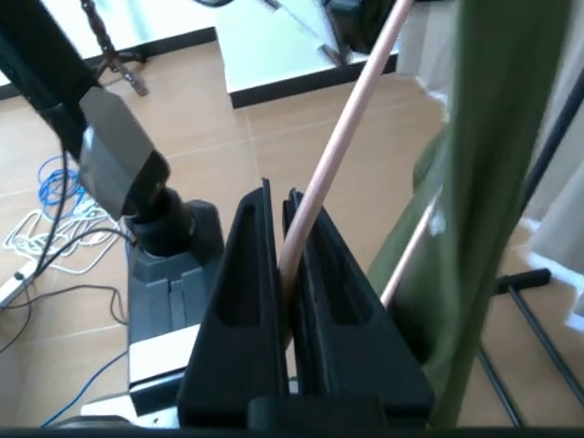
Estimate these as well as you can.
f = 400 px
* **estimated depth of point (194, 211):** 0.59 metres
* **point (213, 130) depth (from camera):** 1.90 metres
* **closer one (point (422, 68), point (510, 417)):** Point (510, 417)
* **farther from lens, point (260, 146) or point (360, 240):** Point (260, 146)
